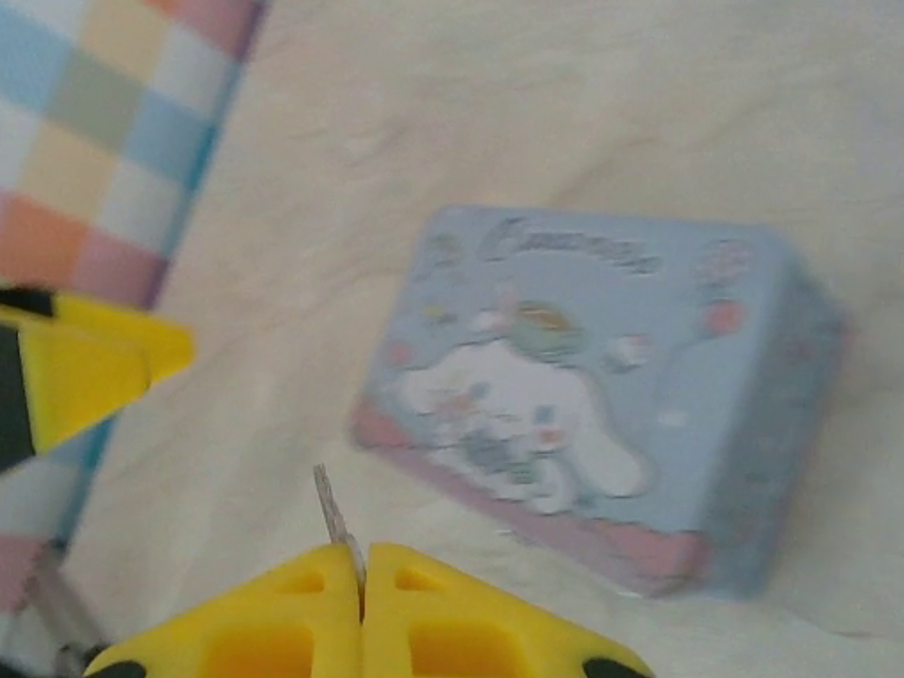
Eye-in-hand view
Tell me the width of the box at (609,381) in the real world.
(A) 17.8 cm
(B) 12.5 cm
(B)
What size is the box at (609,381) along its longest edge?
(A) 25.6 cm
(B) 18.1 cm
(B)
